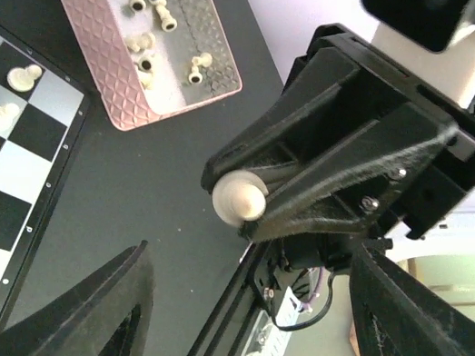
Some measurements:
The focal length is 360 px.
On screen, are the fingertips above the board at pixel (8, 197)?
No
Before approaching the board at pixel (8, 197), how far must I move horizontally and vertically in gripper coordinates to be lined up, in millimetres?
Left by 152 mm / down by 53 mm
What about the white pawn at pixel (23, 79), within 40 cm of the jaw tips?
Yes
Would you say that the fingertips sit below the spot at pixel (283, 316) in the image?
No
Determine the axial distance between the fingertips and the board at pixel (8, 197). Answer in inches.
4.2 in
